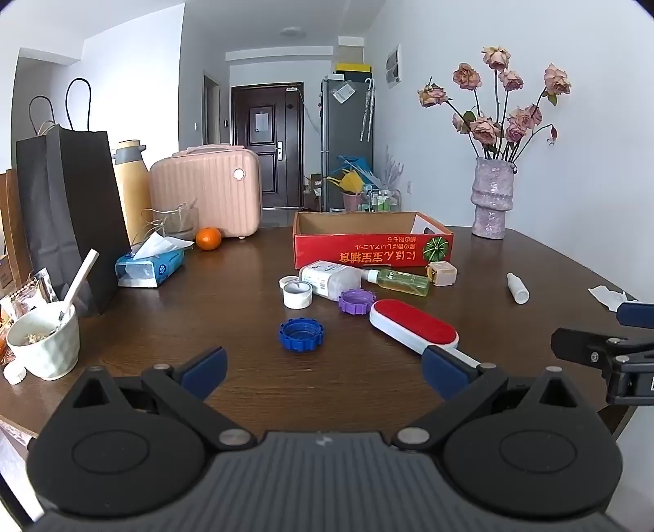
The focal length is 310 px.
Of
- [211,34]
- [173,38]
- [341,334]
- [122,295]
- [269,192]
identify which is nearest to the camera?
[341,334]

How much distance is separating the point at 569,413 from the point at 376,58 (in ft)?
11.431

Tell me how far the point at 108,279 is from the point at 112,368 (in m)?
0.245

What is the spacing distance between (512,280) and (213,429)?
57.6cm

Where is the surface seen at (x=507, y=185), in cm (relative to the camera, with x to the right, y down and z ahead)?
(53.5, -25.4, 75.7)

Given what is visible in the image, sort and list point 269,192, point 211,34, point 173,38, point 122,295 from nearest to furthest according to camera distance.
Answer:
point 122,295
point 173,38
point 211,34
point 269,192

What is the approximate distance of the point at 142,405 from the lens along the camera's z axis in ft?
0.262

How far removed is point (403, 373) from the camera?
1.059 feet

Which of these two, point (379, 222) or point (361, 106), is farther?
point (361, 106)

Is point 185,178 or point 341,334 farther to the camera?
point 185,178

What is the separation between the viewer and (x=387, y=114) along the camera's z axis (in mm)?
2525

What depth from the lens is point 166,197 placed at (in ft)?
2.354

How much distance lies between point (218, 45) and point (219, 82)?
1.972 ft

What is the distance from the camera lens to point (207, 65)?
118.69 inches

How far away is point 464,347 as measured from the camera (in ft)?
1.174

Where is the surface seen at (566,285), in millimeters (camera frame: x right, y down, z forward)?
(530, 27, 519)

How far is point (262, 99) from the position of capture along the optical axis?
4.336 metres

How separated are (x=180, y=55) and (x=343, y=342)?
10.493ft

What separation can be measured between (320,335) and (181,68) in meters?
3.198

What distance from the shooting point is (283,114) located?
14.665ft

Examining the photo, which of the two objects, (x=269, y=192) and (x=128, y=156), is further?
(x=269, y=192)

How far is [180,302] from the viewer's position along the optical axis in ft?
1.553

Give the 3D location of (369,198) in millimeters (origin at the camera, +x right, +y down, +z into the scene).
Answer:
(353, -591, 2376)
